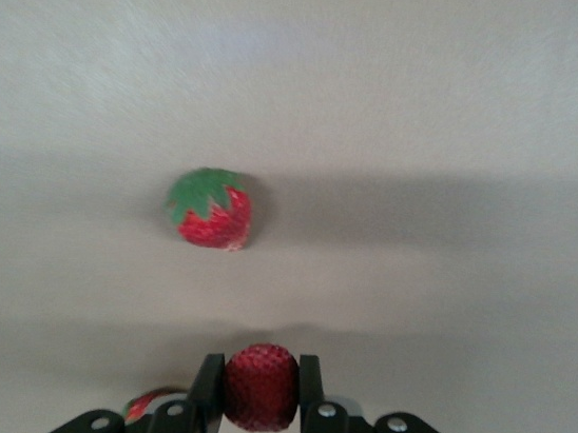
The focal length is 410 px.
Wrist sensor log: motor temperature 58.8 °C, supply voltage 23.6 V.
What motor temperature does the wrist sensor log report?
58.8 °C

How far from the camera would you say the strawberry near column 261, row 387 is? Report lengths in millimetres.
About 142 mm.

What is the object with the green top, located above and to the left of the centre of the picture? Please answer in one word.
Strawberry

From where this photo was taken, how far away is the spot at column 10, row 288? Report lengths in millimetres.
About 178 mm.

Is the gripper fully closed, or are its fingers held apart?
The gripper is partly open, with its fingers held apart around a red object.

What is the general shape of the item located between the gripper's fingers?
Rounded, roughly oval

